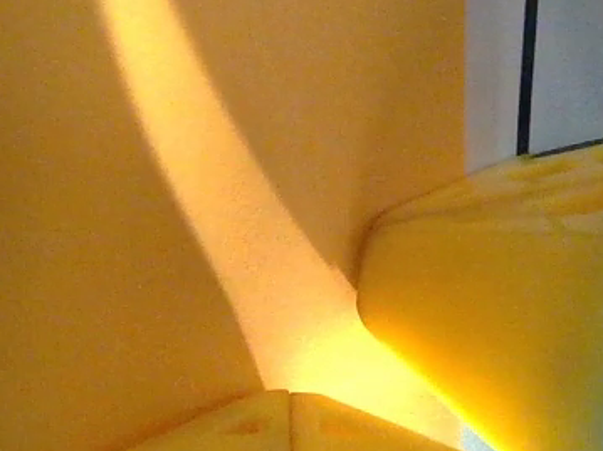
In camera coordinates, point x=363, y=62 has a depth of 94 mm.
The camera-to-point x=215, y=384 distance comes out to 88 mm.
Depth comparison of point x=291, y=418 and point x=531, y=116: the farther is point x=531, y=116.
